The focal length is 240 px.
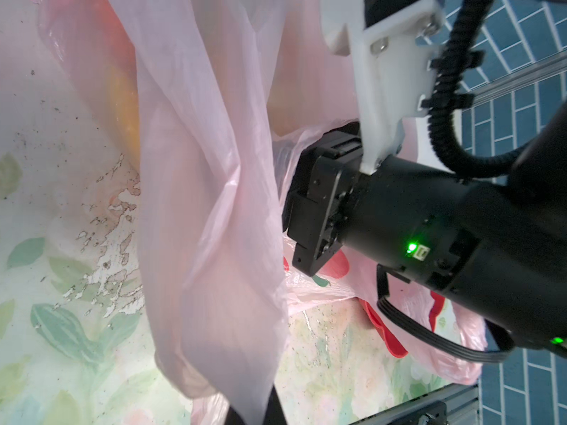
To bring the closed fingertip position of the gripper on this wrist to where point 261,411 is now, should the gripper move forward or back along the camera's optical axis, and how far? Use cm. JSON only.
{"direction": "back", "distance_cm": 2.6}

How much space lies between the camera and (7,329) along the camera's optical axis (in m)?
0.140

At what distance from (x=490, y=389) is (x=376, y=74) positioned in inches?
34.28

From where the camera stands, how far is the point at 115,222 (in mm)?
193

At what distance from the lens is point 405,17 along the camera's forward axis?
106 millimetres

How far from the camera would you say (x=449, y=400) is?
22.17 inches

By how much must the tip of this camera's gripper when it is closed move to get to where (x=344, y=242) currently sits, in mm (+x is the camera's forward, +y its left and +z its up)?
(52, -47, 41)

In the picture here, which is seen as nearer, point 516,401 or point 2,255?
point 2,255

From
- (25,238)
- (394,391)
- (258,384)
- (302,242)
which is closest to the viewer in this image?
(258,384)

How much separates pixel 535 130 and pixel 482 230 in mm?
850

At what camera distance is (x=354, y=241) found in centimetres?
13.4

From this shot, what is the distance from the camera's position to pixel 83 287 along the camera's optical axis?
0.172m

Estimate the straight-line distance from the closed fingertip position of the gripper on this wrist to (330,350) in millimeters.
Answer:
297

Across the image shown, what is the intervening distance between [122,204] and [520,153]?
25.2cm

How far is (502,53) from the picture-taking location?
0.698 m

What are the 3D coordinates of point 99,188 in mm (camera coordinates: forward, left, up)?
(188, 159, 19)

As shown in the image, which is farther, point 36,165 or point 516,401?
point 516,401

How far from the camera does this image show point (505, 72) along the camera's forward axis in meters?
0.755

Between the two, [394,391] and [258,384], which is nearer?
[258,384]

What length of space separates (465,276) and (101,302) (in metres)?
0.244

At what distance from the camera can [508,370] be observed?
64.0cm

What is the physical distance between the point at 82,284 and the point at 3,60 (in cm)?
16.9

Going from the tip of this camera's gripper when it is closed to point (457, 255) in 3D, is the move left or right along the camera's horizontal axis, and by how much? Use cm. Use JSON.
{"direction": "right", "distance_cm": 8.5}

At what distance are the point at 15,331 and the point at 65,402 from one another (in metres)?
0.064

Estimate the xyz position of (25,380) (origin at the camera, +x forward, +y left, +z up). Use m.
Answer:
(0.142, 0.189, -0.115)

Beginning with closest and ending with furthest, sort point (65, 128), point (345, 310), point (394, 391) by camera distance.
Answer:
point (65, 128) < point (345, 310) < point (394, 391)

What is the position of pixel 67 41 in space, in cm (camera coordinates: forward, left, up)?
(18.9, 18.2, 13.4)
